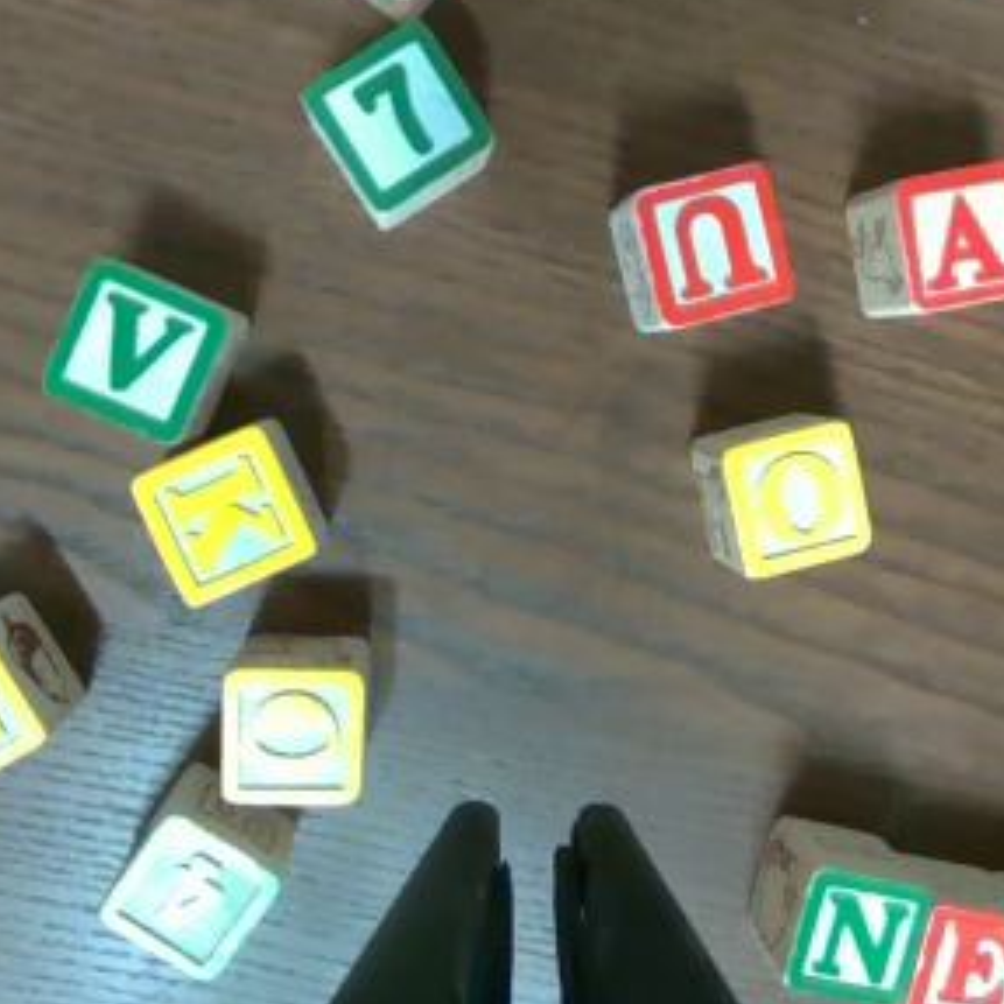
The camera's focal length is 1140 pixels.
In a photo editor, should I drag the green cube near (148, 344) left or right to bring it horizontally closer to the yellow-topped end cube near (778, 467)? Right
Picture this frame reflected across its horizontal center line. On which side of the yellow cube near (225, 502), left or right, does the yellow-topped end cube near (778, 467) land? Right
Which way should a virtual pan shift the view, right or left, so that the yellow cube near (225, 502) drifts toward the centre? Left
Scanning the photo from top to bottom, which of the yellow cube near (225, 502) or the green cube near (148, 344) would you reach last? The yellow cube
If the image is split into two equal columns numbered 0 and 1 from the left, which holds the green cube near (148, 344), column 1 or column 0? Column 0
